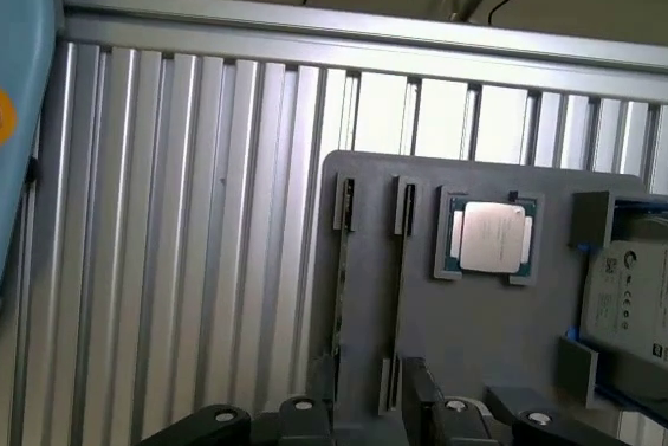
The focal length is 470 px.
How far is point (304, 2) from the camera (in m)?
1.11
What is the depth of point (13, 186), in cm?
26.1
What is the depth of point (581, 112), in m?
0.30
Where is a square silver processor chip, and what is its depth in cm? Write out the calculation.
Position in the image: (494, 245)
Opposite edges: (491, 202), (491, 271)
Size in pixels = 271 - 202 = 69 px
True size ≈ 4.2 cm
Distance from the camera = focal length * true size / size in pixels = 470 * 4.2 / 69 = 28.6 cm
